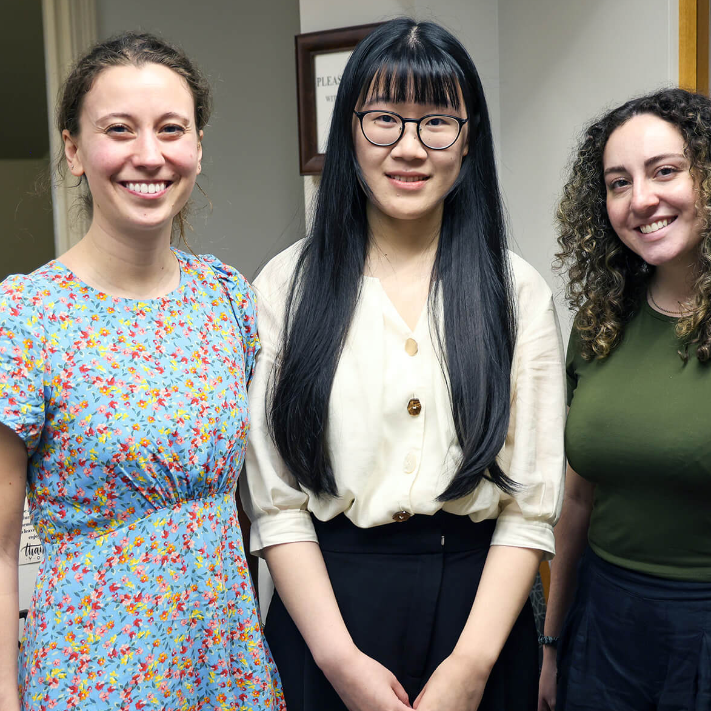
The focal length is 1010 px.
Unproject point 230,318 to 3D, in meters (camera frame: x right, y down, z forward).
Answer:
(-0.16, -0.05, 1.33)

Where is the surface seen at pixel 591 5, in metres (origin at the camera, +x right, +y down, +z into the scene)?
(0.61, -0.91, 2.60)

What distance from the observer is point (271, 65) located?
168 inches

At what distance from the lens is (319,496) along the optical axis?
1.33m

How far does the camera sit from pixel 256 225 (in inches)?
171

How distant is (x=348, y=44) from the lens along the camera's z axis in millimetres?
2955

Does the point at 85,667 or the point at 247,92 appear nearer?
the point at 85,667

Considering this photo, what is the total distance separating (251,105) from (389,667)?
10.9ft

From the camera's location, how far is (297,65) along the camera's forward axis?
3.11 meters

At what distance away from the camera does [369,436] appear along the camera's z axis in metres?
1.30

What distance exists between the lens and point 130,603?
1.18 meters

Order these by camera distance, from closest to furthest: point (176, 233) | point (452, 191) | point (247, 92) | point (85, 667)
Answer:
point (85, 667) < point (452, 191) < point (176, 233) < point (247, 92)

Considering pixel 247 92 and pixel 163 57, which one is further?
pixel 247 92

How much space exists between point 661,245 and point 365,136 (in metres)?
0.41

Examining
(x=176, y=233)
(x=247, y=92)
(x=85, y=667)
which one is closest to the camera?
(x=85, y=667)

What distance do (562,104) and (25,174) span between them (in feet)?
13.8

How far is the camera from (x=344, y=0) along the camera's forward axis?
3.01 metres

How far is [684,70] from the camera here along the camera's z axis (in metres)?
2.35

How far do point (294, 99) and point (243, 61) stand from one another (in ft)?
0.83

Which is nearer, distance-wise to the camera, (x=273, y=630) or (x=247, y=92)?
(x=273, y=630)

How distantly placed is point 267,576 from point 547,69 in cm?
160

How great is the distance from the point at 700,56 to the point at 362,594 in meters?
1.66

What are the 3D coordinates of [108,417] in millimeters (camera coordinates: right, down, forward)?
(-277, 70, 1152)
